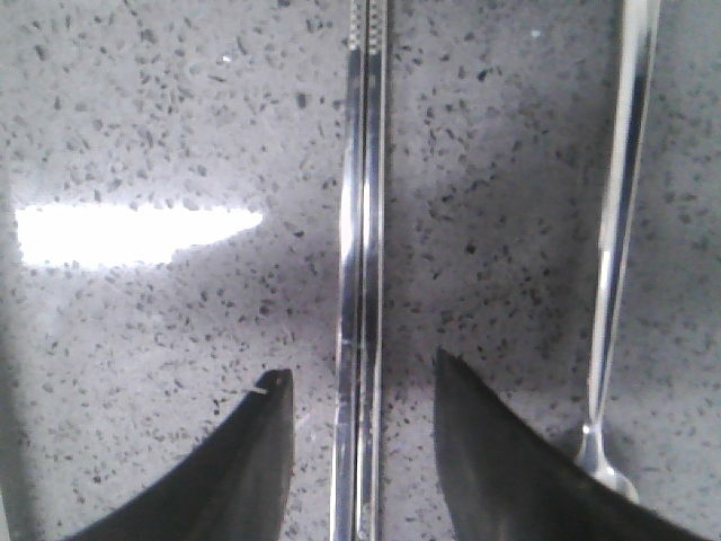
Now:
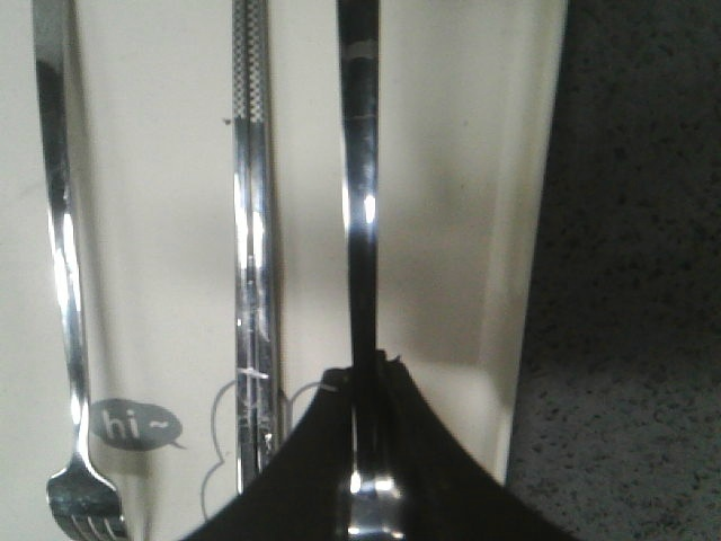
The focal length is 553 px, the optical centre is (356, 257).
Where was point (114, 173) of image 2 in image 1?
out of view
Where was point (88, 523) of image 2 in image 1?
out of view
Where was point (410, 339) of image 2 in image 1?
out of view
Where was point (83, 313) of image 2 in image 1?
out of view
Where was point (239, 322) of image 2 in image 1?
out of view
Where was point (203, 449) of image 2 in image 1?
out of view
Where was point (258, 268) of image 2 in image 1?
out of view
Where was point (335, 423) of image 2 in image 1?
on the gripper
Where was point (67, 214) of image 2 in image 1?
out of view
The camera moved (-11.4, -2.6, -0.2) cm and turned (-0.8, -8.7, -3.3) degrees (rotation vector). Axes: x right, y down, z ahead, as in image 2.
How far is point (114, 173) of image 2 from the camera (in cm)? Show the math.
In image 1: out of view, so can't triangulate
Depth ≈ 15.5 cm
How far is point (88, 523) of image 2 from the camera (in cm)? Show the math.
In image 1: out of view, so can't triangulate
Depth ≈ 17.3 cm
